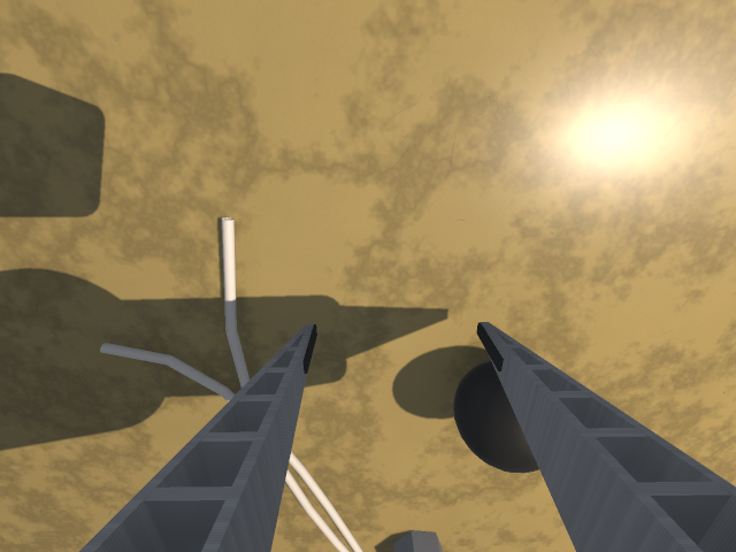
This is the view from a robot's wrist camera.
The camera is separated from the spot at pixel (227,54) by 93 millimetres.
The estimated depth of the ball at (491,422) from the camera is 107 millimetres.
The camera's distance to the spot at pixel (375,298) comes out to 124 millimetres.
